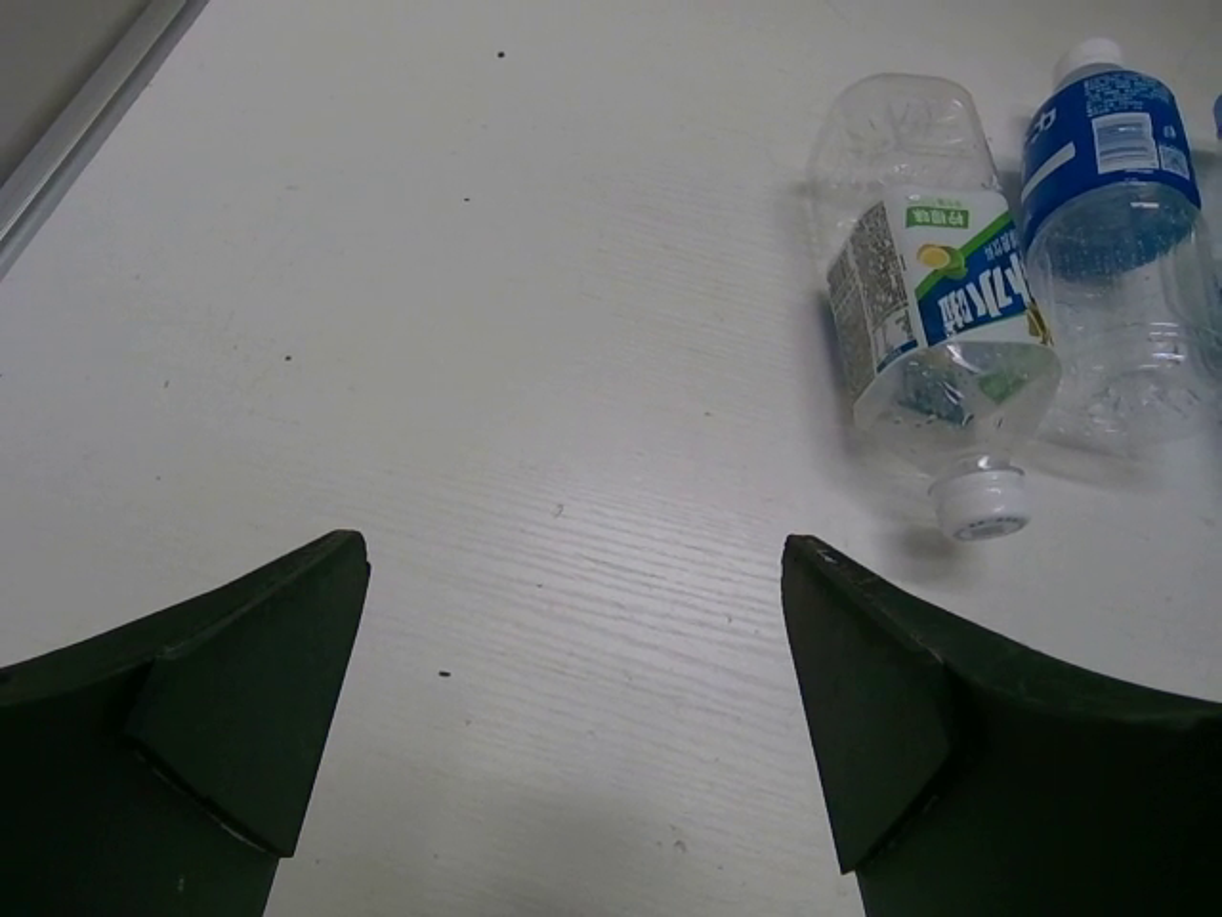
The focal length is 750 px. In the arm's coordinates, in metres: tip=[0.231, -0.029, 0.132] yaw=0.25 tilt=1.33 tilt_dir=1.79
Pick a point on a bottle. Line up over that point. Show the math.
Bottle: at (951, 371)
Going straight down, the gripper lands at: (545, 667)
Error right in the picture ≈ 0.136 m
Error up in the picture ≈ 0.092 m
Picture right, in the arm's axes = (cos(yaw), sin(yaw)) = (cos(0.25), sin(0.25)) = (0.969, 0.247)
Picture up, in the arm's axes = (-sin(yaw), cos(yaw)) = (-0.247, 0.969)
Move = error right × picture right + error up × picture up = 0.136 × (0.969, 0.247) + 0.092 × (-0.247, 0.969) = (0.109, 0.123) m
New position = tip + move = (0.231, -0.029) + (0.109, 0.123) = (0.340, 0.094) m
Length of the move = √(0.109² + 0.123²) = 0.164 m
Already lined up (within 0.02 m)? 0.164 ≥ 0.02, so no
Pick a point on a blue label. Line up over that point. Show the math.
Blue label: at (1110, 128)
Going straight down, the gripper lands at: (545, 667)
Error right in the picture ≈ 0.229 m
Error up in the picture ≈ 0.215 m
Picture right, in the arm's axes = (cos(yaw), sin(yaw)) = (cos(0.25), sin(0.25)) = (0.969, 0.247)
Picture up, in the arm's axes = (-sin(yaw), cos(yaw)) = (-0.247, 0.969)
Move = error right × picture right + error up × picture up = 0.229 × (0.969, 0.247) + 0.215 × (-0.247, 0.969) = (0.169, 0.265) m
New position = tip + move = (0.231, -0.029) + (0.169, 0.265) = (0.400, 0.236) m
Length of the move = √(0.169² + 0.265²) = 0.314 m
Already lined up (within 0.02 m)? 0.314 ≥ 0.02, so no
